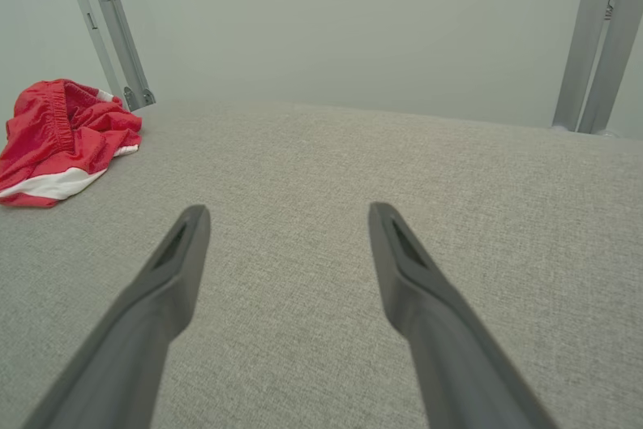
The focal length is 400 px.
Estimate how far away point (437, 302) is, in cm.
7.6
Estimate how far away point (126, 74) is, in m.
1.057
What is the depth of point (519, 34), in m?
0.602
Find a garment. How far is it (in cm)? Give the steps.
Location: (60, 139)
Endpoints: (6, 135), (112, 160)
Apparent size = √((112 − 6)² + (160 − 135)²) = 109 px
Real size ≈ 11.9 cm
Depth = focal length × real size ÷ apparent size = 400 × 11.9 ÷ 109 = 43.7 cm
